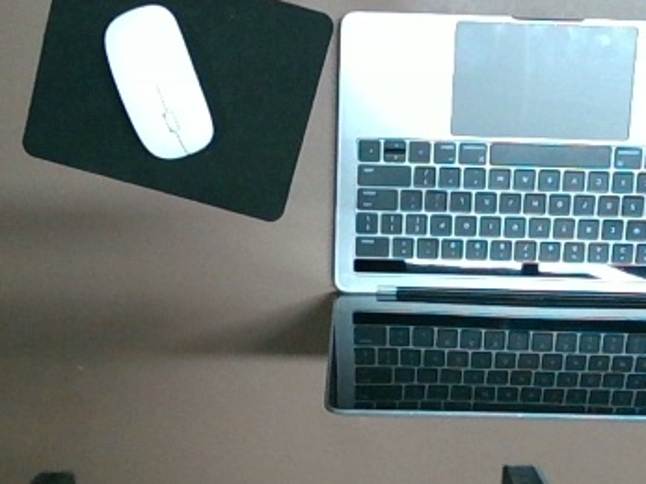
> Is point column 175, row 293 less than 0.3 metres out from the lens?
no
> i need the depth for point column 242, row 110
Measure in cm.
approx. 54.1 centimetres
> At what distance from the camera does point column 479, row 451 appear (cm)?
approx. 59.3 centimetres
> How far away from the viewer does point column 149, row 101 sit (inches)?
approx. 20.5 inches
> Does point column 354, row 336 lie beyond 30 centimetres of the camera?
yes
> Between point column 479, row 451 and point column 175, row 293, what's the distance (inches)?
approx. 10.9 inches
